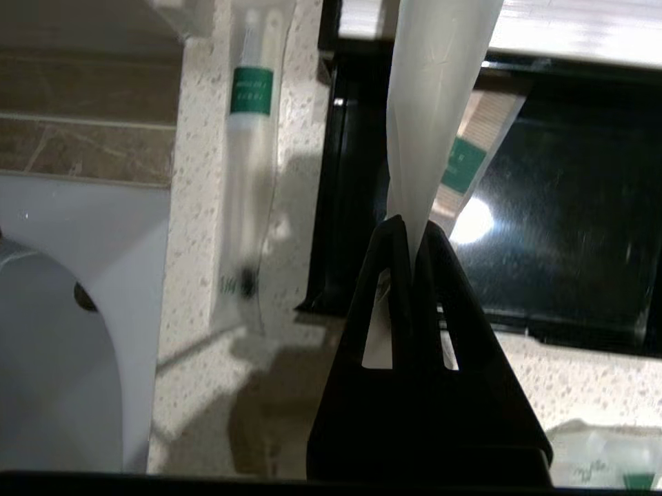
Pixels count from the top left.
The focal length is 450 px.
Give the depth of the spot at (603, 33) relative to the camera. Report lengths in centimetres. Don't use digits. Twenty-one centimetres
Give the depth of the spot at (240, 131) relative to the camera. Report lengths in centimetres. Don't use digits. Twenty-eight centimetres
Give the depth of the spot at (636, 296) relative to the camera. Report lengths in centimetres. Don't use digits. Twenty-five centimetres
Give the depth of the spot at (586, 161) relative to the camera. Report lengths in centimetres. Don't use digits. Twenty-five centimetres
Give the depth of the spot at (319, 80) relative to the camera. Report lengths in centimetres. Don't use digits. Twenty-nine centimetres
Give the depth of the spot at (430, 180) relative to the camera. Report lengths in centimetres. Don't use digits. Thirteen centimetres
